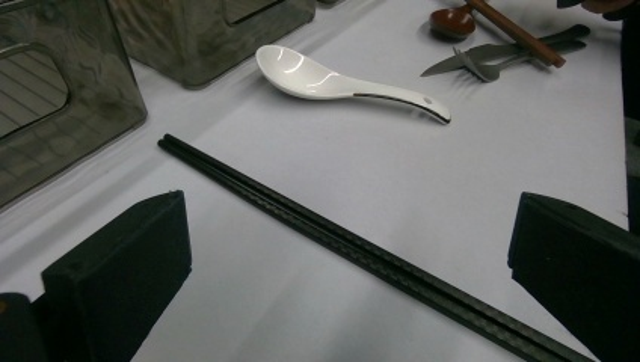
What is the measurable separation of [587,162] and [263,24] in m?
0.242

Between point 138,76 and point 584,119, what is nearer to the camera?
point 138,76

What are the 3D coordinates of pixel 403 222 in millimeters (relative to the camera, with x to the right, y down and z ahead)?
(43, 21, 170)

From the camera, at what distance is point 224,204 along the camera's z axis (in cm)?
16.5

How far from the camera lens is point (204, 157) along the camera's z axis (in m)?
0.178

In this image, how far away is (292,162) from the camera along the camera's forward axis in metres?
0.187

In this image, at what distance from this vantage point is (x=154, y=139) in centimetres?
18.7

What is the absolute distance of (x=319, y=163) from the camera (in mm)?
189

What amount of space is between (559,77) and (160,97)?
1.046ft

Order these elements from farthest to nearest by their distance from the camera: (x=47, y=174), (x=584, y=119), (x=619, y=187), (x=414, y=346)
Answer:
1. (x=584, y=119)
2. (x=619, y=187)
3. (x=47, y=174)
4. (x=414, y=346)

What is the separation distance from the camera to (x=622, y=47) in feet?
1.100

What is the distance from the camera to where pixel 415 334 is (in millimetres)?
136

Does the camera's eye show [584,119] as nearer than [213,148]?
No

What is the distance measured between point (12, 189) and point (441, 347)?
0.657ft

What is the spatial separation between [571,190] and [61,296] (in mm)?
242

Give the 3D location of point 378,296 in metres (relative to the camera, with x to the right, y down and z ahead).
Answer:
(0.026, 0.051, 0.144)

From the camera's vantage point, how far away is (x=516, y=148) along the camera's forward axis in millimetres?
215
